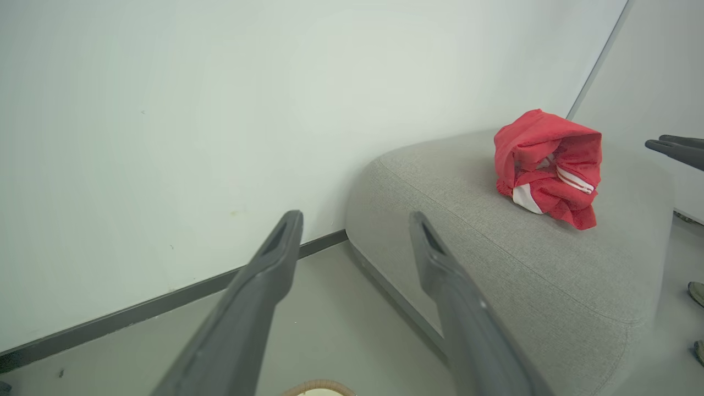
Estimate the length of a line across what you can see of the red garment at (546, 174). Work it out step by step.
Actual size ≈ 15.3 cm
Endpoints: (533, 212), (567, 120)
Apparent size = √((567 - 533)² + (212 - 120)²) = 98 px
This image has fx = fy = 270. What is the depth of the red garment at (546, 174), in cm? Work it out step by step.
Distance = focal length · actual size / apparent size = 270 · 15.3 / 98 = 42.2 cm
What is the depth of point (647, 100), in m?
0.972
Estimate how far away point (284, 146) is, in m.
0.523
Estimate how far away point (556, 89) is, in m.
1.122
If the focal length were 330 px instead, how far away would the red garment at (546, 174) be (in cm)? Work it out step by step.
Distance = focal length · actual size / apparent size = 330 · 15.3 / 98 = 51.5 cm
